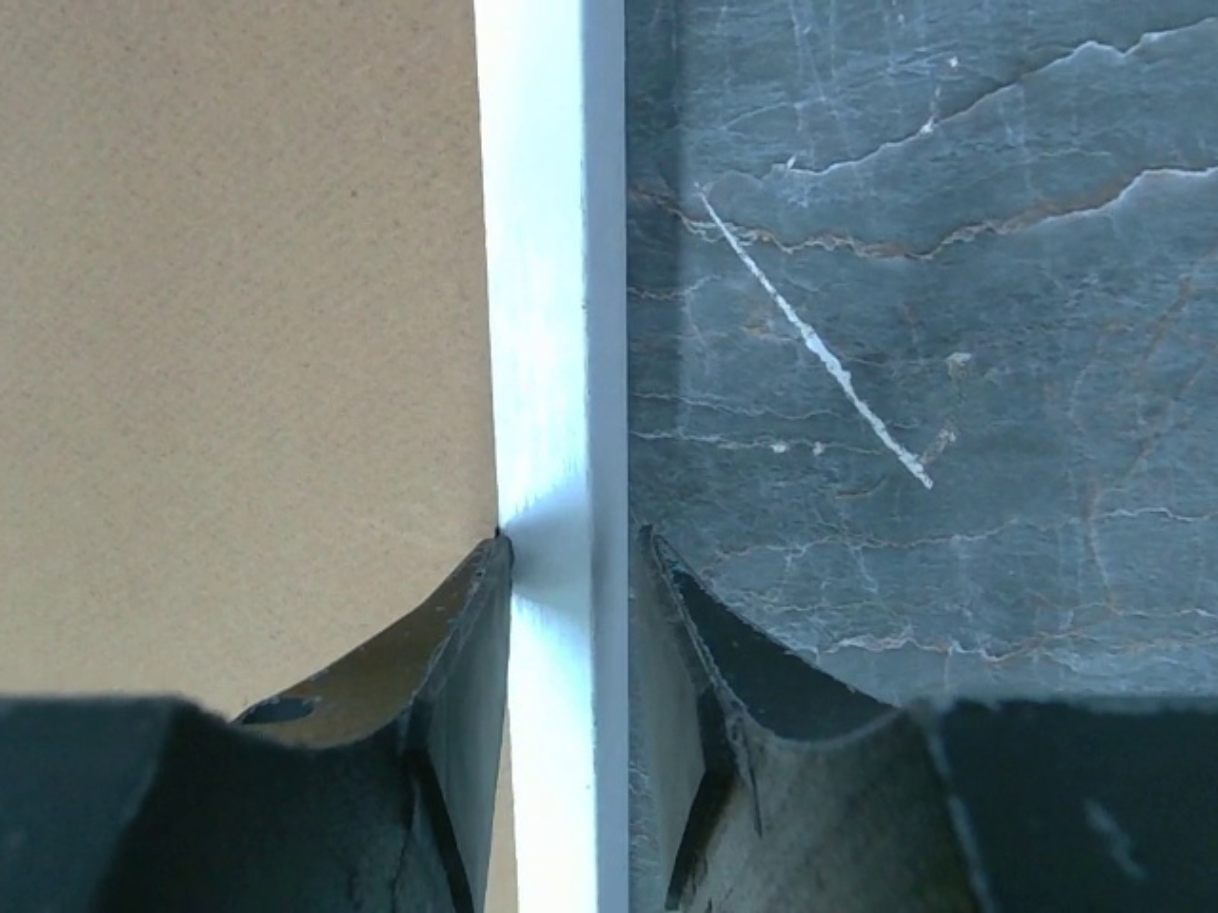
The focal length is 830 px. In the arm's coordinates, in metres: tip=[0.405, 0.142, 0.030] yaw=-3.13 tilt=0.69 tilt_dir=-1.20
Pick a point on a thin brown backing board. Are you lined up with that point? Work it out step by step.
Thin brown backing board: at (137, 447)
Spot straight below the gripper: (587, 533)
Offset right in the image: about -0.109 m
Offset up in the image: about 0.009 m
Image right, in the arm's axes = (cos(yaw), sin(yaw)) = (cos(-3.13), sin(-3.13)) = (-1.000, -0.012)
Image up, in the arm's axes = (-sin(yaw), cos(yaw)) = (0.012, -1.000)
Move = offset right * image right + offset up * image up = -0.109 * (-1.000, -0.012) + 0.009 * (0.012, -1.000) = (0.109, -0.008) m
New position = tip + move = (0.405, 0.142) + (0.109, -0.008) = (0.514, 0.134) m
Length of the move = sqrt(0.109^2 + (-0.008)^2) = 0.109 m
Lined up (within 0.02 m)? 0.109 >= 0.02, so no
